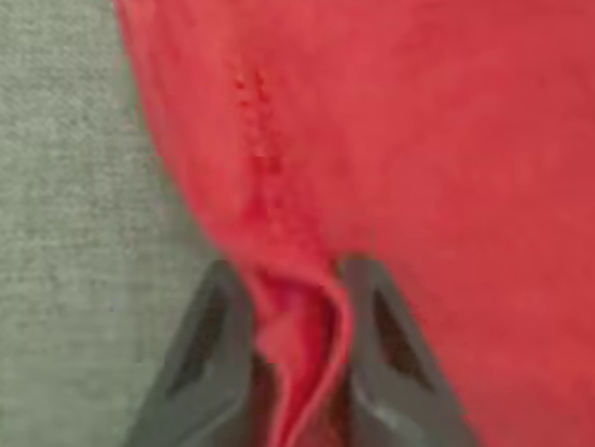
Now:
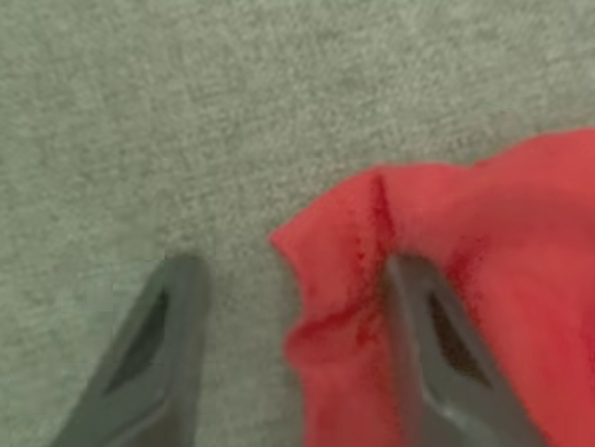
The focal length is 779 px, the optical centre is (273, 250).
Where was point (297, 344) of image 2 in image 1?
out of view
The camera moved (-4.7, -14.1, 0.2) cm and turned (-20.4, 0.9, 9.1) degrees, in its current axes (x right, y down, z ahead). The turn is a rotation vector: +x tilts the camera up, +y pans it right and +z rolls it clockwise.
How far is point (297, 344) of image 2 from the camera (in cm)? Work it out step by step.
Match in image 1: out of view, so can't triangulate
Estimated depth ≈ 9.7 cm
